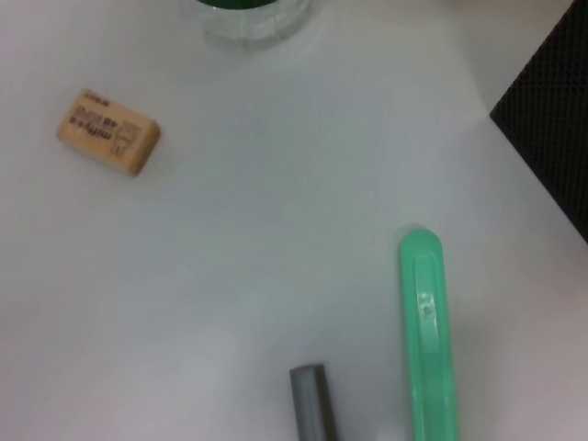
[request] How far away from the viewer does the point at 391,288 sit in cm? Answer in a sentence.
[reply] The camera sees the point at 391,288 at a depth of 20.9 cm.
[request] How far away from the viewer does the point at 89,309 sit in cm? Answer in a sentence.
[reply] The camera sees the point at 89,309 at a depth of 21.1 cm.
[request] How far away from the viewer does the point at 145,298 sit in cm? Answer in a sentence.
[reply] The camera sees the point at 145,298 at a depth of 21.1 cm.
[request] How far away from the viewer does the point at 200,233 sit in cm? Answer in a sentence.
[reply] The camera sees the point at 200,233 at a depth of 21.7 cm.
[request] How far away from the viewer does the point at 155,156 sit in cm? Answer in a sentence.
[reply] The camera sees the point at 155,156 at a depth of 22.5 cm.
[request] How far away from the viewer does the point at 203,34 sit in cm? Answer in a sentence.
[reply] The camera sees the point at 203,34 at a depth of 23.7 cm.
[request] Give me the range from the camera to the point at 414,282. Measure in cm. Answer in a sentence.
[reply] The camera sees the point at 414,282 at a depth of 20.3 cm.
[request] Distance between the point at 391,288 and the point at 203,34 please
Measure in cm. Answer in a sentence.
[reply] The vector from the point at 391,288 to the point at 203,34 has a length of 13.2 cm.
